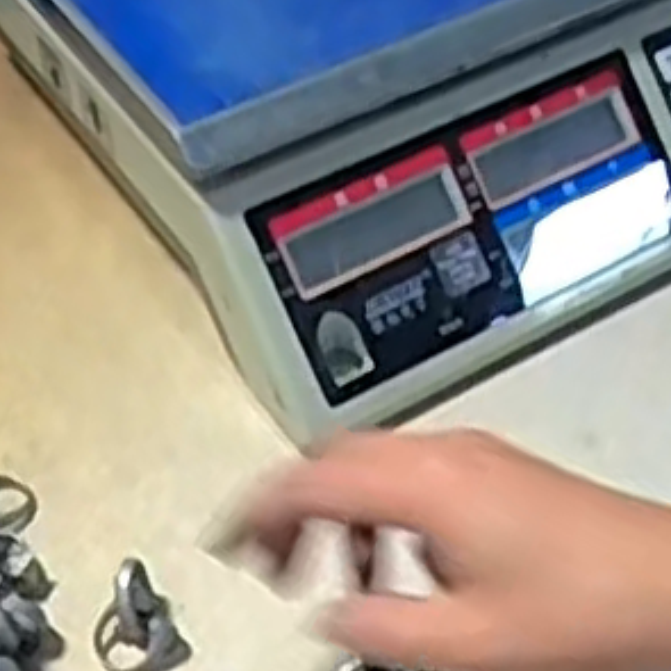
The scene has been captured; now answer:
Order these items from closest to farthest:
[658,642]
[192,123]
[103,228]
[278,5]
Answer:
[658,642]
[192,123]
[278,5]
[103,228]

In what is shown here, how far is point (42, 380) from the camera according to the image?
53.0 cm

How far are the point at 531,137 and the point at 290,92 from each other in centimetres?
10.5

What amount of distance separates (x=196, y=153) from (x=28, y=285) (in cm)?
12.9

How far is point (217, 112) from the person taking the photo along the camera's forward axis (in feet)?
1.550

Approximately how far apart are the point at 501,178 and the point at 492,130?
0.061ft

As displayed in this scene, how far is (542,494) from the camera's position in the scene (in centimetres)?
35.2

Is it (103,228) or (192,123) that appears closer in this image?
(192,123)

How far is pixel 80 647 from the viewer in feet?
1.468

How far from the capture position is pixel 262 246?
0.487 m

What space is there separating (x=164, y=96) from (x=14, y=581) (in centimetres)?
16.9

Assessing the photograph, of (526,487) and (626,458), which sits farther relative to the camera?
(626,458)

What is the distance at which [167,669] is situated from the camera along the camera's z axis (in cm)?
44.2

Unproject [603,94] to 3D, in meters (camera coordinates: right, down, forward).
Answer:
(0.107, -0.096, 0.545)

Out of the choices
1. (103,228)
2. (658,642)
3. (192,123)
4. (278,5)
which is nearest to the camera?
(658,642)

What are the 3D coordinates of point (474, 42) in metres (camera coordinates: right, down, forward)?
(0.051, -0.108, 0.506)

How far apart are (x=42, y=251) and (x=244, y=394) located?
0.122 m

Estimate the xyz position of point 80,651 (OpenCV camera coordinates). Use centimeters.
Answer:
(-7.9, 9.8, 44.6)

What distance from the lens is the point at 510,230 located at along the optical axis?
0.525m

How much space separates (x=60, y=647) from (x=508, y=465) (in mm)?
171

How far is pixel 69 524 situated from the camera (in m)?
0.485

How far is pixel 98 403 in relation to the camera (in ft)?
1.712
